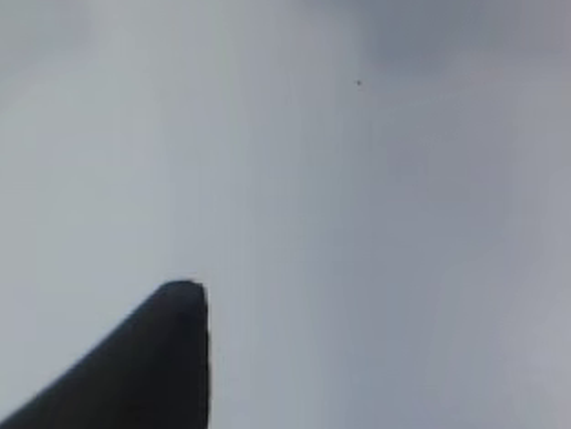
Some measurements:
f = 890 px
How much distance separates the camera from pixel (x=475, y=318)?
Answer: 30.0 cm.
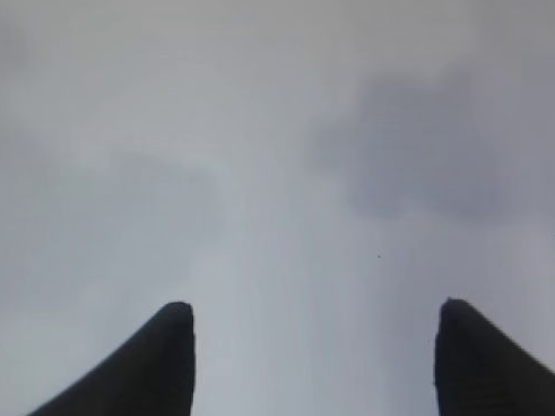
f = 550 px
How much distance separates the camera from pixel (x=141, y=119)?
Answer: 27.2 cm.
